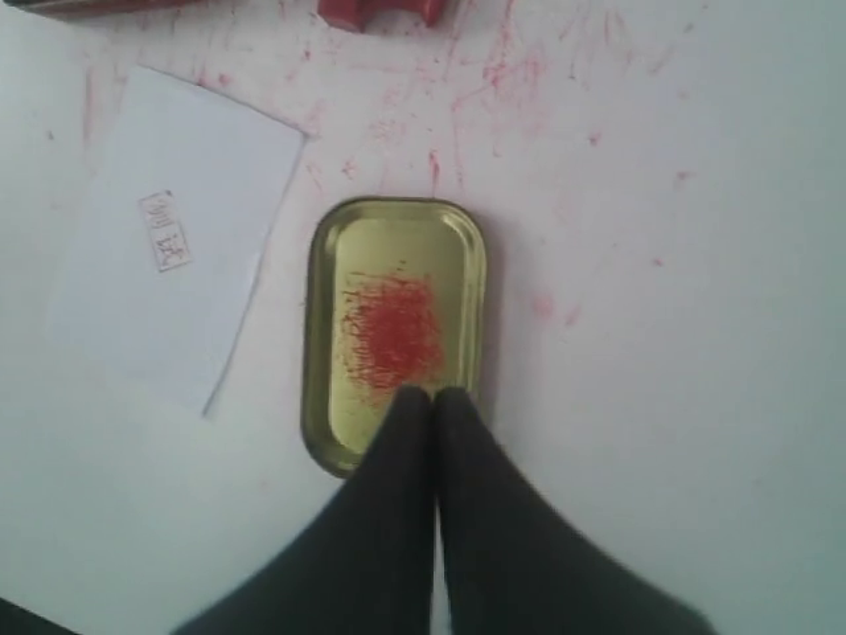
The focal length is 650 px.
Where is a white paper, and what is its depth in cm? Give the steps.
Pixel: (153, 290)
Opposite edges: (124, 375), (220, 95)
Span in pixels = √((220 - 124)² + (375 - 95)²) = 296 px
Actual span ≈ 15.2 cm
Depth = focal length × actual span / span in pixels = 650 × 15.2 / 296 = 33.4 cm
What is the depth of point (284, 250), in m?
0.318
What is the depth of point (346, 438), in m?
0.315
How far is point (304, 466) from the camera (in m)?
0.321
